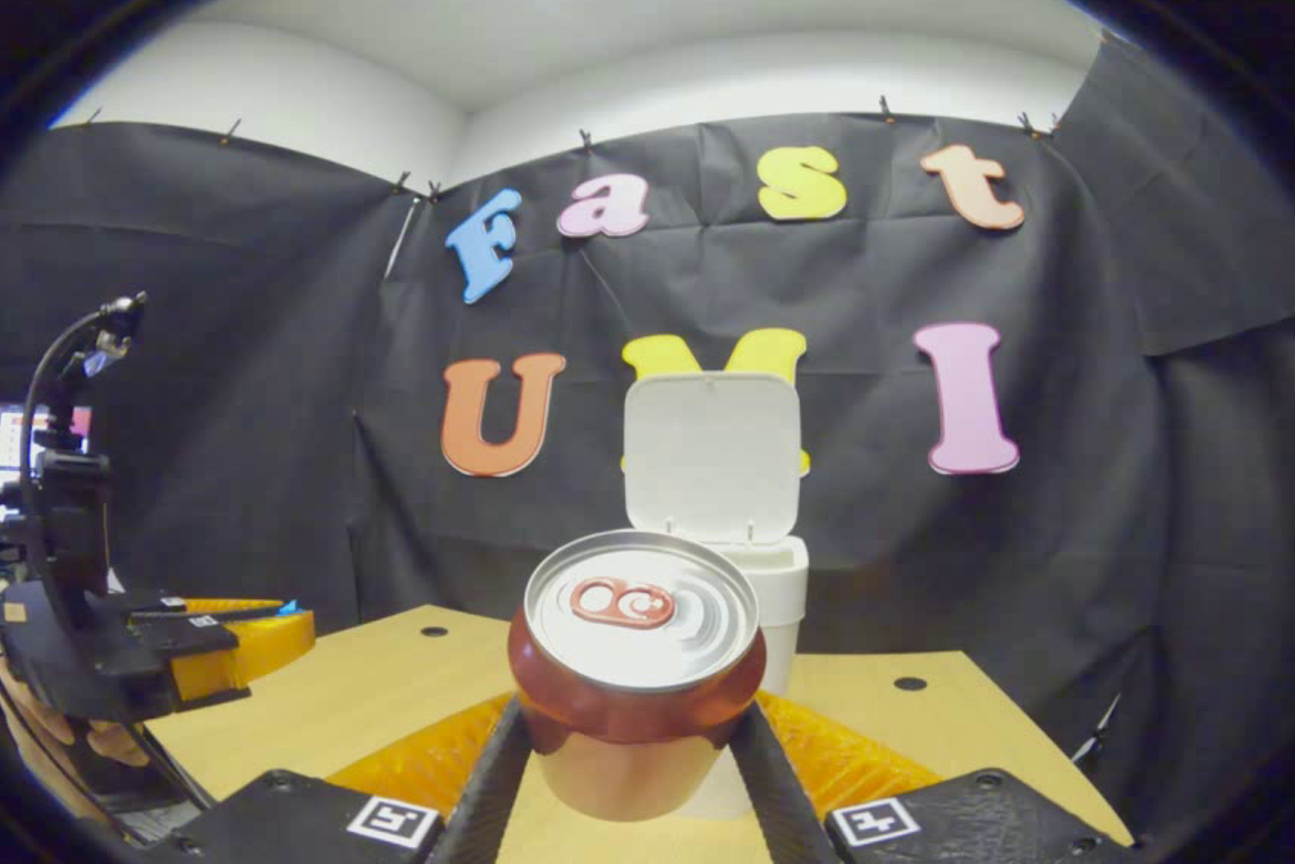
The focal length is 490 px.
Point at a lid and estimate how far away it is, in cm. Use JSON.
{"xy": [711, 418], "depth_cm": 50.8}
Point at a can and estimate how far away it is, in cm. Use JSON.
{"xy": [636, 629], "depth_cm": 10.2}
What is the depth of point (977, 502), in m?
0.69
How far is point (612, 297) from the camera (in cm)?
95.6
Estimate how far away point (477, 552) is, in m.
1.02
